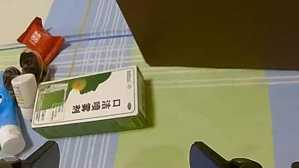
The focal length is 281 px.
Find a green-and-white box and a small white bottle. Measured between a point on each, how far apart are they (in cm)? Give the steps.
Green-and-white box: pixel (91, 102), depth ≈ 26.8 cm
Small white bottle: pixel (23, 90), depth ≈ 28.9 cm
Gap across the image ≈ 7.8 cm
Depth gap = 28.9 − 26.8 = 2.1 cm
Straight-line distance = √(gap across the image² + depth gap²) = √(7.8² + 2.1²) = 8.1 cm
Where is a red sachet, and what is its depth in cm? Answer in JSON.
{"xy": [39, 40], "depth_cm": 35.7}
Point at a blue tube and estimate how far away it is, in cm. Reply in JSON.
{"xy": [0, 110], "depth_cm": 32.4}
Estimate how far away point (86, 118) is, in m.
0.26
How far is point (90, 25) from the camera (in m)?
0.37
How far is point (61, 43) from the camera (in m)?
0.36
